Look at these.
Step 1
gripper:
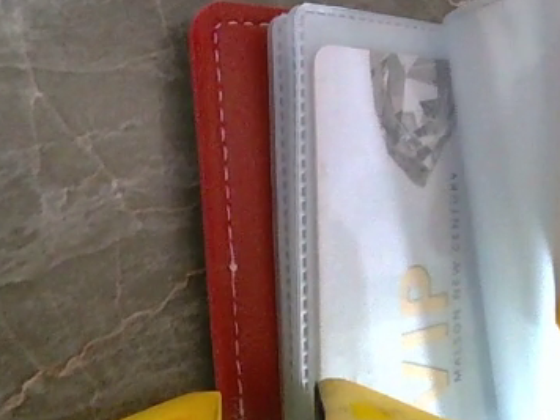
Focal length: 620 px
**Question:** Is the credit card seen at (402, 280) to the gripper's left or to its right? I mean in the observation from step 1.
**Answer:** right

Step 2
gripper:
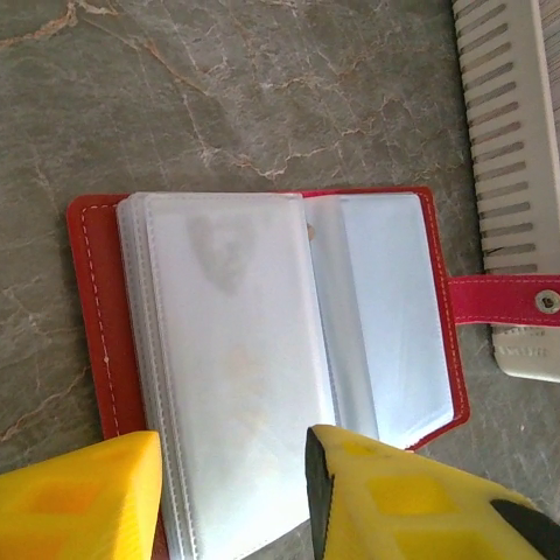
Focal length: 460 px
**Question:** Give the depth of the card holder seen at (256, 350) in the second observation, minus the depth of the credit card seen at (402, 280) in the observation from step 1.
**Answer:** 1.0 inches

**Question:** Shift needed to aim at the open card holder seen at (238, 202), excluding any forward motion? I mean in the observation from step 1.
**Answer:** left by 0.2 inches, up by 1.1 inches

